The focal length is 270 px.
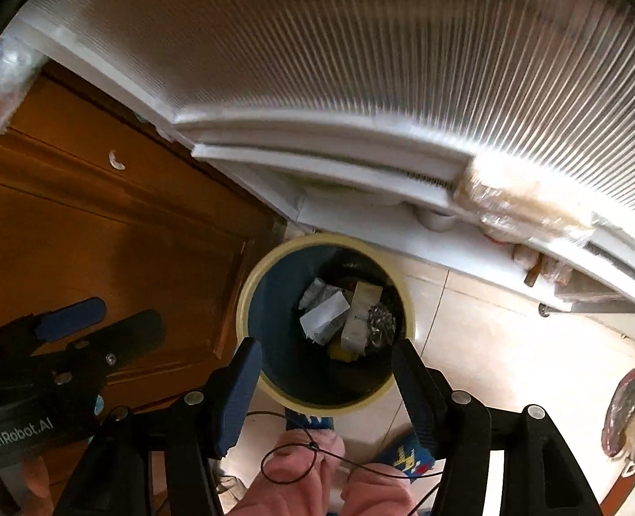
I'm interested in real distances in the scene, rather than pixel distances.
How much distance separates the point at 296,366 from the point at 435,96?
1.375ft

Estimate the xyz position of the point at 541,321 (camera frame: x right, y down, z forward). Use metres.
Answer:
(0.482, 0.125, 0.427)

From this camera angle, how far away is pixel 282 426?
556 mm

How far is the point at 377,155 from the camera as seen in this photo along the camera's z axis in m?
0.17

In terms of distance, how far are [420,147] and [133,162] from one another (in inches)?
10.95

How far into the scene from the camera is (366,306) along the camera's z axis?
0.47 metres

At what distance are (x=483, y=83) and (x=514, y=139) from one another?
0.127ft

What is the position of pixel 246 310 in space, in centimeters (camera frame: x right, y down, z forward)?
(-10.0, 7.2, 36.7)

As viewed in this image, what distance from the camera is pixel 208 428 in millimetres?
64

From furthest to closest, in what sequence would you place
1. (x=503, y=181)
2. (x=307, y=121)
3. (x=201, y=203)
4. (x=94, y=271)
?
(x=201, y=203)
(x=94, y=271)
(x=307, y=121)
(x=503, y=181)

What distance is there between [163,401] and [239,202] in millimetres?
367

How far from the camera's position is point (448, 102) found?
0.11 meters

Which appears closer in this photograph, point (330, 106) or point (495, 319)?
point (330, 106)

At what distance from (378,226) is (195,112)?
0.37 metres

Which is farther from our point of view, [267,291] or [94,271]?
[267,291]

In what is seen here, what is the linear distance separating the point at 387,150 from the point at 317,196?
349 millimetres

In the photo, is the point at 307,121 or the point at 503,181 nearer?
the point at 503,181

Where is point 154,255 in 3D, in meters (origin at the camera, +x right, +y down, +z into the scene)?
(-0.212, -0.007, 0.309)

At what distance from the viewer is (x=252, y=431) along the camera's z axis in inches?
22.61

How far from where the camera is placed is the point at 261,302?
40.6cm

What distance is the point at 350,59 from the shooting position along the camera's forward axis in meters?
0.10

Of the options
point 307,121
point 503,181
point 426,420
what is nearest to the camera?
point 426,420

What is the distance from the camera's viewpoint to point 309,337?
48.6 centimetres
